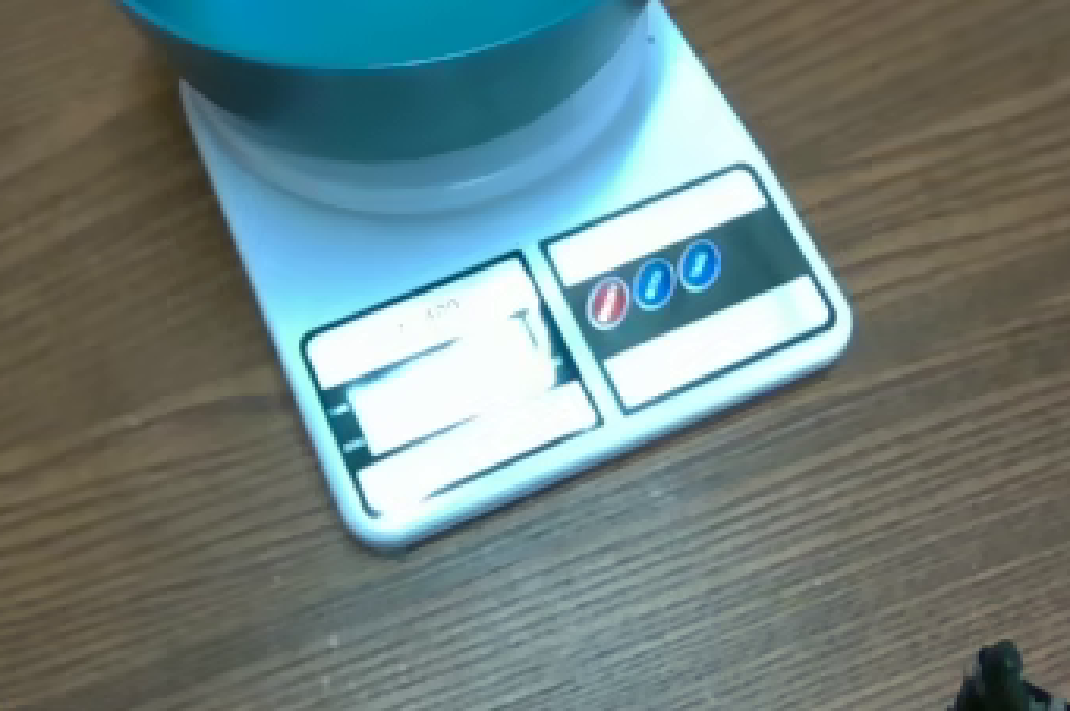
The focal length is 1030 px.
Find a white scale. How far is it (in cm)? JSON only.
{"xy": [542, 291], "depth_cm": 28.7}
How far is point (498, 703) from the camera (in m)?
0.26
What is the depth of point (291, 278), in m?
0.29
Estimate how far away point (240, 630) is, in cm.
27.2
